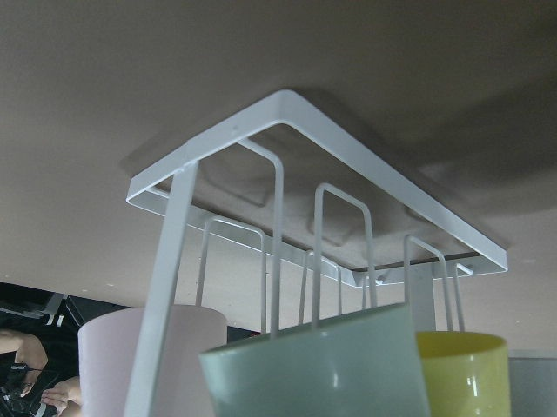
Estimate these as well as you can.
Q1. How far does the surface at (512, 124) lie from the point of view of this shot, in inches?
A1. about 6.2 inches

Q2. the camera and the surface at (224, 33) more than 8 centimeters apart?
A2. yes

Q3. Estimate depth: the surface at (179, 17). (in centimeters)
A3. about 12.7 centimeters

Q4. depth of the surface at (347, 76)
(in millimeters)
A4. about 144 millimeters

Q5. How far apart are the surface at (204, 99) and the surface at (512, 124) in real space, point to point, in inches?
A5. about 4.8 inches

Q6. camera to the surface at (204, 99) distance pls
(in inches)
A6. about 6.5 inches

